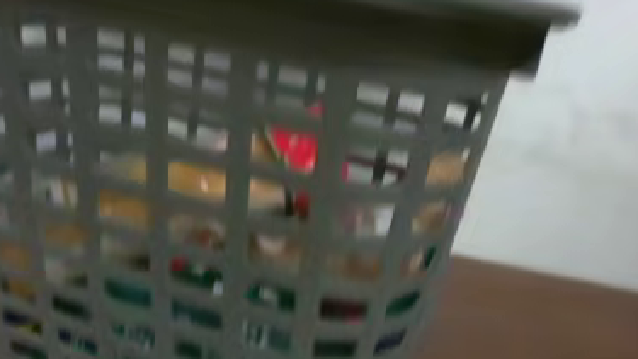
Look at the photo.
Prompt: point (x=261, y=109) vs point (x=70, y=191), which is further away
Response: point (x=70, y=191)

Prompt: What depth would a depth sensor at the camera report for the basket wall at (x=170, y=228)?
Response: Its depth is about 24.3 cm.

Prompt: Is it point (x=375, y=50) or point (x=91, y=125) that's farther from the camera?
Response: The farther one is point (x=91, y=125).

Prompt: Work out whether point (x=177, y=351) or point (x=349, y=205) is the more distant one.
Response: That would be point (x=177, y=351).

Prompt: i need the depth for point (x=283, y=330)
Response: 24.5 cm or so.

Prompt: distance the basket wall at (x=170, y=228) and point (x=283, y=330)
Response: Roughly 6.6 cm in a straight line.

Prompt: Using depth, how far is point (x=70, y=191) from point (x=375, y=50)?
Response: That's roughly 15.9 cm.

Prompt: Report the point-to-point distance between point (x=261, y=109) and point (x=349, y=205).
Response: Somewhere around 4.9 cm.

